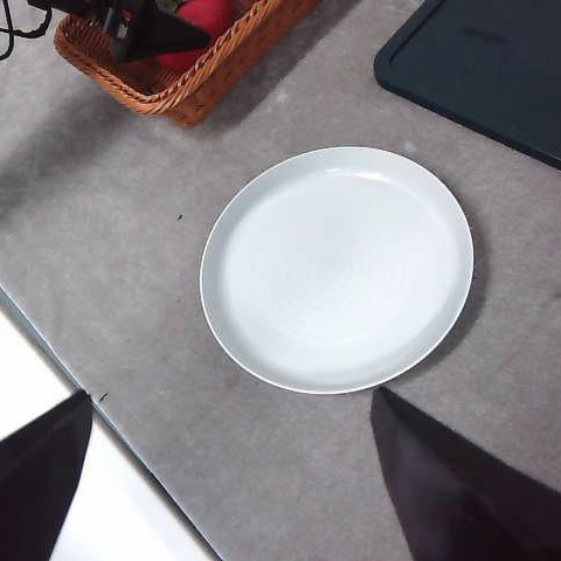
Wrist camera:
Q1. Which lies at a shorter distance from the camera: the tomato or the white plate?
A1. The white plate.

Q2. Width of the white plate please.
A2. 7.3 inches.

